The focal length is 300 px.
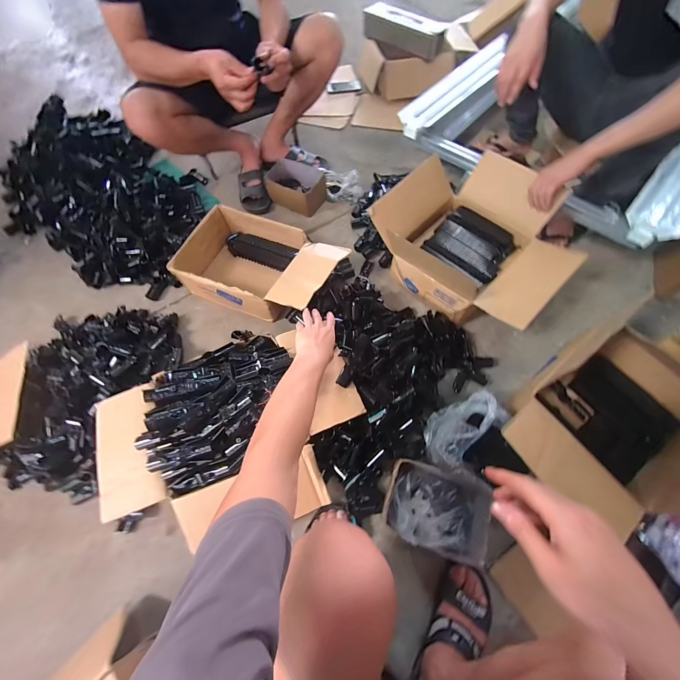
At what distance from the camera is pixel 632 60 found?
2.555ft

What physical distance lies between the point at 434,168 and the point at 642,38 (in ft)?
1.810

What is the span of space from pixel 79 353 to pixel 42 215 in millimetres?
678

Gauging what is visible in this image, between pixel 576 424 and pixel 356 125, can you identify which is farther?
pixel 356 125

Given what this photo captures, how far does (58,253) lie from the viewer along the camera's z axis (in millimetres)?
1031

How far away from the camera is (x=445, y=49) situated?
4.231 ft

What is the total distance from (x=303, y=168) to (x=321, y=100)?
21.25 inches

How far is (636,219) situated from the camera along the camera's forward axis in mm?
790

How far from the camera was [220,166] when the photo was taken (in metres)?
1.158

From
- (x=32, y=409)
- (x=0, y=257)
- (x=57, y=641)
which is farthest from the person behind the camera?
(x=0, y=257)

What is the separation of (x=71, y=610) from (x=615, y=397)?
1367 mm

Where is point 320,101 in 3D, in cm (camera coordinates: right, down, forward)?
(-9.0, -112.2, 139.8)

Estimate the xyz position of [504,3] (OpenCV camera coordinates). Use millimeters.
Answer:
(663, -1355, 1195)

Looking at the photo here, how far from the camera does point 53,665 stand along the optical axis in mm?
610

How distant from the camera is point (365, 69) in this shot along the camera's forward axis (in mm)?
1314

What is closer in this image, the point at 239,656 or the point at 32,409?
the point at 239,656

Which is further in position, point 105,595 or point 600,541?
point 105,595

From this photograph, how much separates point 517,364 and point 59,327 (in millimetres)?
1379

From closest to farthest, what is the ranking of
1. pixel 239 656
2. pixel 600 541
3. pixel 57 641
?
pixel 239 656
pixel 600 541
pixel 57 641

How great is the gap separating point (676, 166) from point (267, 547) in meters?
1.290

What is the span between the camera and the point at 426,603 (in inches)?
24.87

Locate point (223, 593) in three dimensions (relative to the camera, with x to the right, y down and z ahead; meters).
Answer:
(-0.081, 0.177, 0.207)

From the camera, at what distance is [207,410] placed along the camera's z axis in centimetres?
60.0
